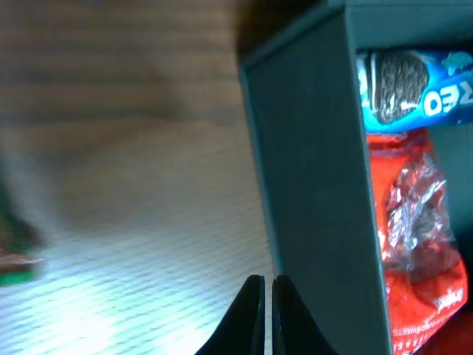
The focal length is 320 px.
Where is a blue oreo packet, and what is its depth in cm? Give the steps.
Location: (427, 88)
Opposite edges: (437, 50), (443, 123)
Span in pixels = √((443 - 437)² + (123 - 50)²) = 73 px
True span ≈ 3.9 cm
Distance from the camera = focal length × true span / span in pixels = 320 × 3.9 / 73 = 17.1 cm
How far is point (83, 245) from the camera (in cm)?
14.3
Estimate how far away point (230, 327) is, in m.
0.063
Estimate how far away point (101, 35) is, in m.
0.139
